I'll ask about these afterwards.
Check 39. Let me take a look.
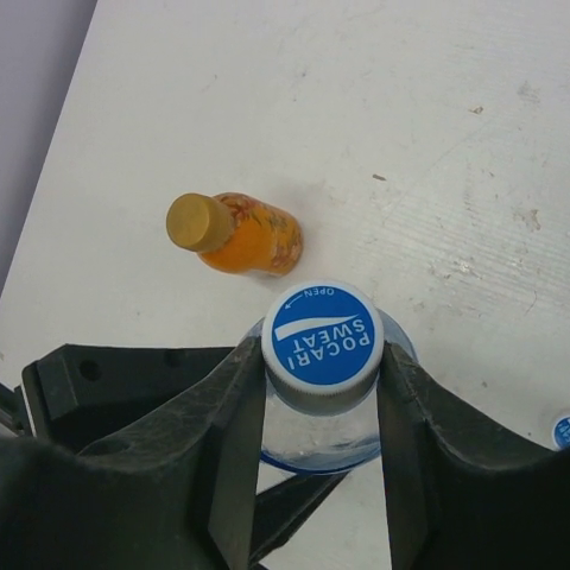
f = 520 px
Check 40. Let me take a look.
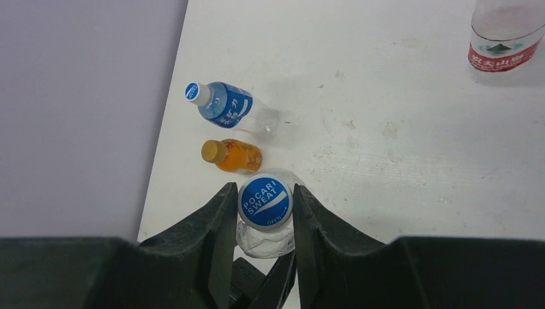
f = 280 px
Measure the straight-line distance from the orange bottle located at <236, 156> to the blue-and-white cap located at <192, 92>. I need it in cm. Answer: I'd say 15.5 cm.
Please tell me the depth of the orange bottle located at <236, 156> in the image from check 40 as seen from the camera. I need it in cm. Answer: The camera is 50.8 cm from the orange bottle located at <236, 156> in the image from check 40.
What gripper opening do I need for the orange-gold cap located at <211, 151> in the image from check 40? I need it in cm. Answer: 4.6 cm
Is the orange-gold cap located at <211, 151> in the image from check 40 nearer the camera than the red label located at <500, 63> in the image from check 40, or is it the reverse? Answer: That would be the red label.
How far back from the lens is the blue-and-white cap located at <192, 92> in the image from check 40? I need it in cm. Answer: The depth is 39.3 cm.
